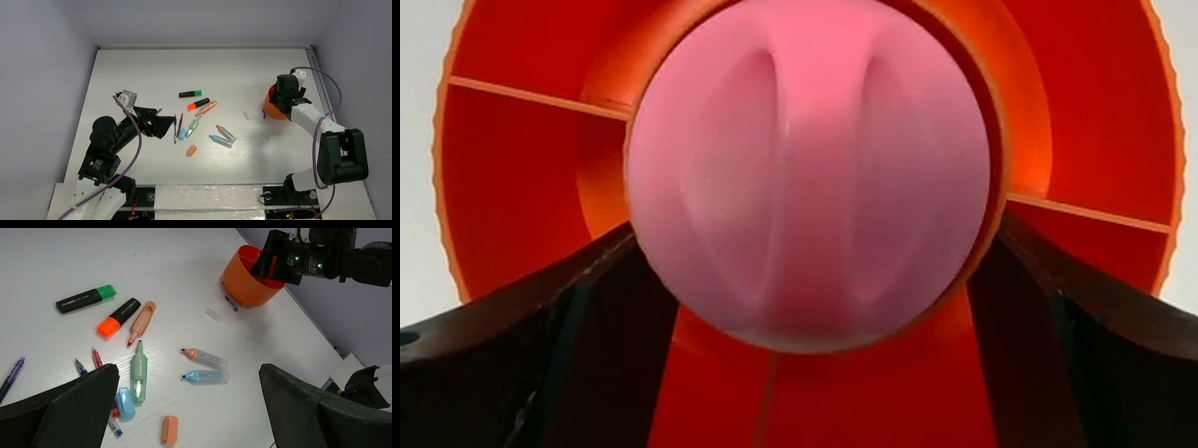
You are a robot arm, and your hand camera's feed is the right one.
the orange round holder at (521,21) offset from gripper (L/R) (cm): left: 6.4
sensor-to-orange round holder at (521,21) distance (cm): 14.3
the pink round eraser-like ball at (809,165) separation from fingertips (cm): 6.5
